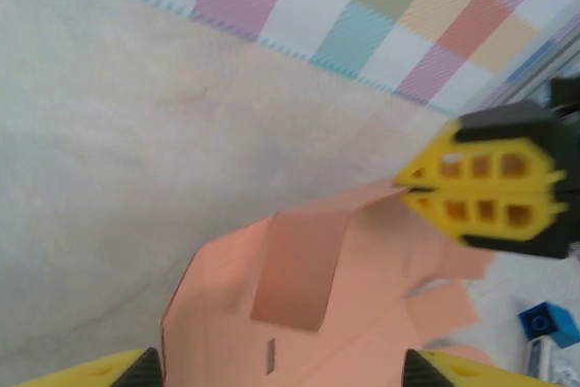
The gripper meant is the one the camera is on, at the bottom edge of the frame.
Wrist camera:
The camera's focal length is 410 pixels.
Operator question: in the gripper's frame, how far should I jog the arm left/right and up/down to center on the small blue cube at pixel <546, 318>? Right: 25.5cm, down: 18.0cm
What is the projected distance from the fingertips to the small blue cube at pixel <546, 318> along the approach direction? 23.3cm
